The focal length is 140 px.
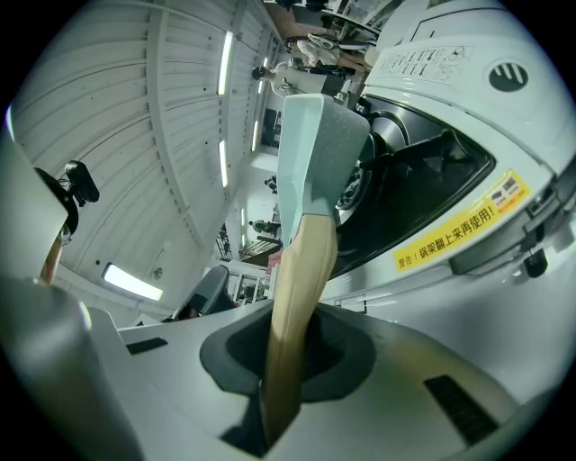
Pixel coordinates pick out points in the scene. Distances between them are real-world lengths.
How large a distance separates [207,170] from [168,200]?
4.950ft

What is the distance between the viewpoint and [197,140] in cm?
230.1

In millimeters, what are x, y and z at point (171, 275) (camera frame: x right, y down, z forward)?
(-2723, 1019, 2422)

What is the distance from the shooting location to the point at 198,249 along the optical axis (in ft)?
12.04

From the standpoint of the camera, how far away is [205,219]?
372.6 cm

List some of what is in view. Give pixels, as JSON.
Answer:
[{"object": "pan", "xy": [315, 145]}, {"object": "handle", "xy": [297, 305]}]

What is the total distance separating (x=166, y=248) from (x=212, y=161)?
2659 mm

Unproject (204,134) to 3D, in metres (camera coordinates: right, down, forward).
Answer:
(-2.000, -2.263, 2.445)

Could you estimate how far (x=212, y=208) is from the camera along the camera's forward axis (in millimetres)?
4066

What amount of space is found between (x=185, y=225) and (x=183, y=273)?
1.29 m

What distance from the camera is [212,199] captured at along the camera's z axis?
153.98 inches

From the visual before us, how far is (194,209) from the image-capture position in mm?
3025

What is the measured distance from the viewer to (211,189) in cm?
362.0

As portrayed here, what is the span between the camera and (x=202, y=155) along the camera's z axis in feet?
8.83
